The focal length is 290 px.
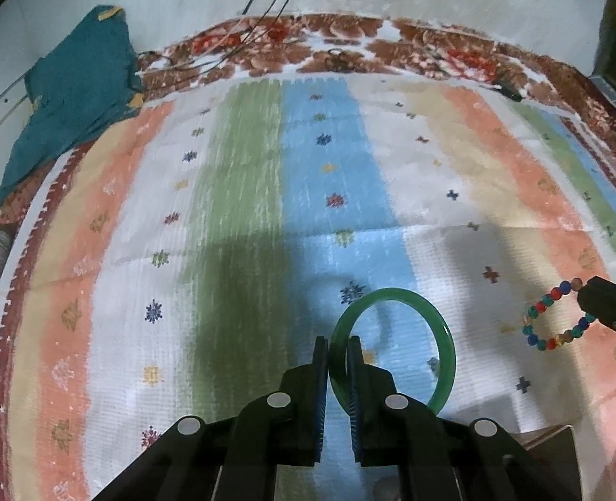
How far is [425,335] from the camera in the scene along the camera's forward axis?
0.22 m

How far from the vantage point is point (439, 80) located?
516 mm

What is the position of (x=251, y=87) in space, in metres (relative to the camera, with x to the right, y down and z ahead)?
(-0.114, -0.313, 0.485)

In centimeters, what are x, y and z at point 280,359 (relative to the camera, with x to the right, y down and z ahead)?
(-2.3, 8.6, 21.9)

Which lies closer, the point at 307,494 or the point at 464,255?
the point at 307,494

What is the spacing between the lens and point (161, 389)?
0.664ft

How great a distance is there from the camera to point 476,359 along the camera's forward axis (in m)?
0.20

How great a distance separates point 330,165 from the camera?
0.35m

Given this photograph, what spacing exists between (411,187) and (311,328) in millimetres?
202

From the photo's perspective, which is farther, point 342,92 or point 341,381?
point 342,92

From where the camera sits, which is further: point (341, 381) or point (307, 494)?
point (307, 494)

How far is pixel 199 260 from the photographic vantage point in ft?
0.90

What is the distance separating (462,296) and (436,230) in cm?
7.8

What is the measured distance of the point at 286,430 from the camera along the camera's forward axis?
6.7 centimetres

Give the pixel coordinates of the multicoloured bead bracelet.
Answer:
(552, 316)

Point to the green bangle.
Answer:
(444, 342)

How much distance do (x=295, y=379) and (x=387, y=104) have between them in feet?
1.56

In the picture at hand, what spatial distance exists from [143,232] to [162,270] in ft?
0.22

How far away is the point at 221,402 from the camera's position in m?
0.20
